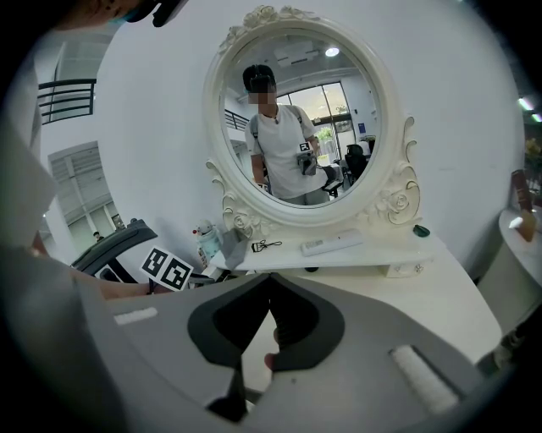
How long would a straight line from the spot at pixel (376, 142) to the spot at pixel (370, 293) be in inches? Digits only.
15.9
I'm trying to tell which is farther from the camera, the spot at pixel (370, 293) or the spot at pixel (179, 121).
spot at pixel (179, 121)
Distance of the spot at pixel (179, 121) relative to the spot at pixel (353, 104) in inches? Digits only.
180.3
